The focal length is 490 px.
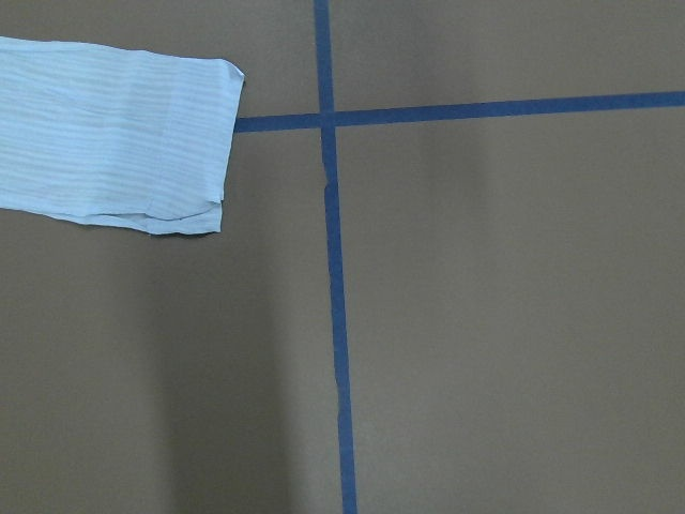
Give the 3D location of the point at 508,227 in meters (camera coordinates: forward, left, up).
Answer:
(0.340, -0.113, 0.019)

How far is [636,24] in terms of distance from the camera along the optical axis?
0.335m

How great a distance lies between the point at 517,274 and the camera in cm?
34.1

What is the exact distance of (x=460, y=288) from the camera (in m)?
0.342

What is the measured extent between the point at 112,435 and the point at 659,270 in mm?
396

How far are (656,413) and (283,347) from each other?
26.2cm

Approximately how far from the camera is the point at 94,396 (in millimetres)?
346

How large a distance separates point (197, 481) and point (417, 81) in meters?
0.315

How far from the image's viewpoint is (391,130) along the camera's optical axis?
0.338 meters

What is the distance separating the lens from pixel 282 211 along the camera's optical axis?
342 mm

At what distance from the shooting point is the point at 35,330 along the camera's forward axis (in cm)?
34.6

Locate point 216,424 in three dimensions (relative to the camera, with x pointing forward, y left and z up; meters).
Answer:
(0.345, 0.089, -0.118)

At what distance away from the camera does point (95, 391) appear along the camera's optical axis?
0.346 meters

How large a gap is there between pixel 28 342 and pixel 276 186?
20.6 centimetres

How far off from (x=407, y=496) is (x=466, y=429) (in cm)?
6.1

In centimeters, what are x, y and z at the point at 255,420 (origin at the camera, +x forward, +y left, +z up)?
(34.5, 6.2, -11.5)

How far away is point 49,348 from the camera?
0.346 metres

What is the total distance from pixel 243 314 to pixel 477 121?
0.684 feet
